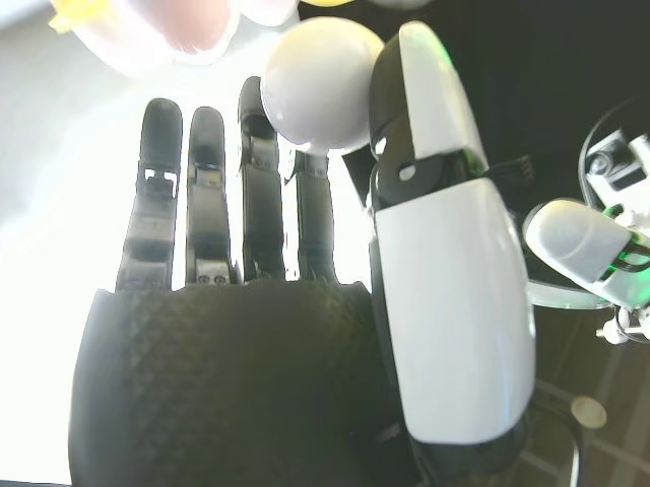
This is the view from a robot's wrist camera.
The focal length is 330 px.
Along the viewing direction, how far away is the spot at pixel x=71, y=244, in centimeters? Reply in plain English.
The distance between the lens and the spot at pixel x=71, y=244 is 31.4 cm.
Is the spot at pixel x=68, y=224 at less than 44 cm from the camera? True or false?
true
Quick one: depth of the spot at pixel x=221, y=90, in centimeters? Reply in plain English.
Measured from the camera, the spot at pixel x=221, y=90 is 36.3 cm away.
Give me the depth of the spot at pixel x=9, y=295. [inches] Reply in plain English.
Along the camera's viewing axis, the spot at pixel x=9, y=295 is 11.5 in out.
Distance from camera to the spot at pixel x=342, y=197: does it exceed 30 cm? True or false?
true
